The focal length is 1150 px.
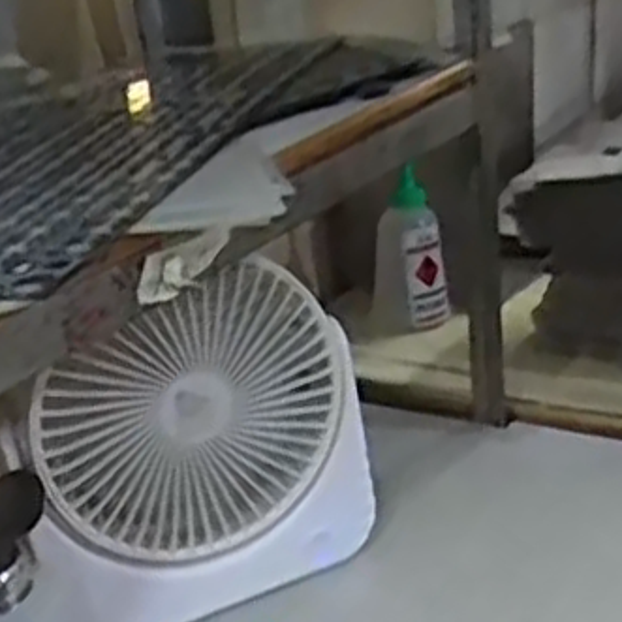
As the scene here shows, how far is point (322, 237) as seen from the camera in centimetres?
112.3

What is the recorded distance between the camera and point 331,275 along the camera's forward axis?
3.766 feet

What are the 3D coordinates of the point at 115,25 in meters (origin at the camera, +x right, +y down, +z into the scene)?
(-0.135, -0.197, 0.829)

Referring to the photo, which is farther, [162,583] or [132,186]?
[162,583]

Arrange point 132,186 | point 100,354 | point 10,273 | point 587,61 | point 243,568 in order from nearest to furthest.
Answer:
1. point 10,273
2. point 132,186
3. point 100,354
4. point 243,568
5. point 587,61

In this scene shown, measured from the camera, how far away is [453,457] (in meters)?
0.758

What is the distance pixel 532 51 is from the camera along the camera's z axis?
4.792 ft

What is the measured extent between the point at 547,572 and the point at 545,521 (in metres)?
0.048

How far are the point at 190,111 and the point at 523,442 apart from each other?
334mm

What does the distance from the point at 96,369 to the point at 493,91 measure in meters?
0.954

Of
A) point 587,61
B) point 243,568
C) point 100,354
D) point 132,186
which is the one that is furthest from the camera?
point 587,61

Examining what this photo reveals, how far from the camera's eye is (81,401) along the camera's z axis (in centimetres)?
56.3

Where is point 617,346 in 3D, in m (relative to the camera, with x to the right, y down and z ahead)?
(0.231, 0.027, 0.865)

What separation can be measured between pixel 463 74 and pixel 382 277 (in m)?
0.363

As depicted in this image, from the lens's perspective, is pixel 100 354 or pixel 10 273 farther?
pixel 100 354

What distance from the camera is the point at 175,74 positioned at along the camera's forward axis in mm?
851

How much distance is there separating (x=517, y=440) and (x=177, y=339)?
304 millimetres

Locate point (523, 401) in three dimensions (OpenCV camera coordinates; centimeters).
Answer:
(15.9, 6.7, 85.4)

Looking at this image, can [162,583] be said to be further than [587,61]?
No

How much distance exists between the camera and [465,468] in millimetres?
738

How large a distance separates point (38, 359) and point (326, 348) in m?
0.237

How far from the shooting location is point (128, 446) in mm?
587

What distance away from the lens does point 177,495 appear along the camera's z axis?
604 millimetres
